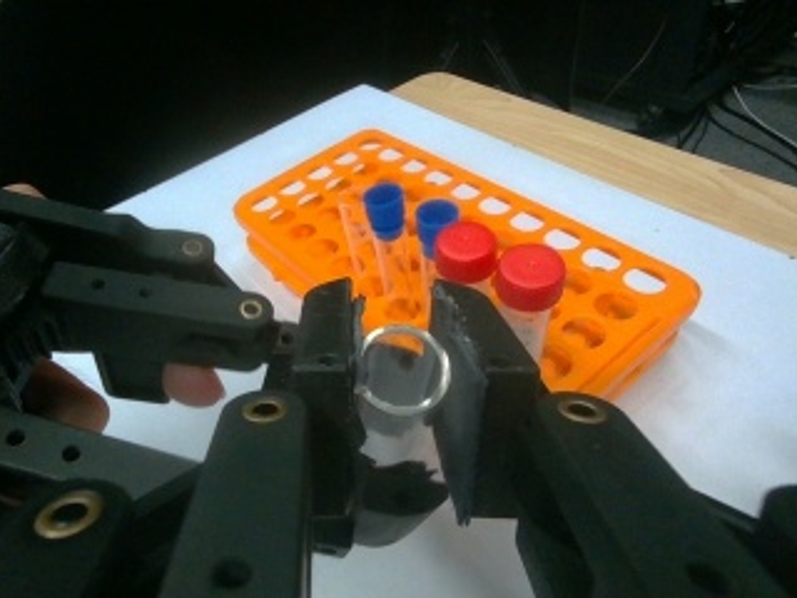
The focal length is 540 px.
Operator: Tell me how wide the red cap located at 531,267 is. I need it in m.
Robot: Approx. 0.020 metres
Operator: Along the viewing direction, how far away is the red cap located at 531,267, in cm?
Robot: Approx. 16.5 centimetres
